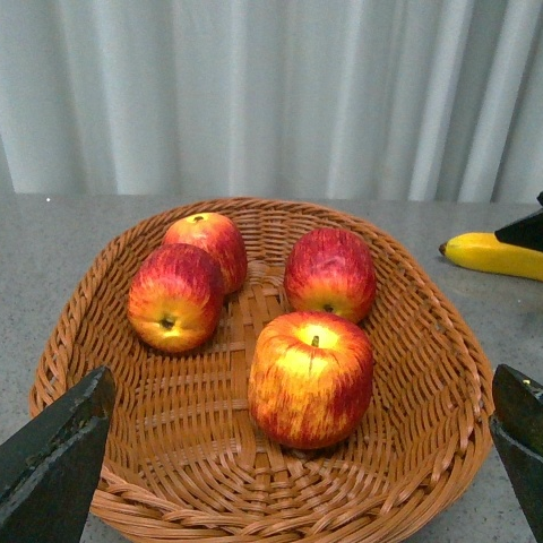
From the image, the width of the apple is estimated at 2.5 inches.
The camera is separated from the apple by 8.7 inches.
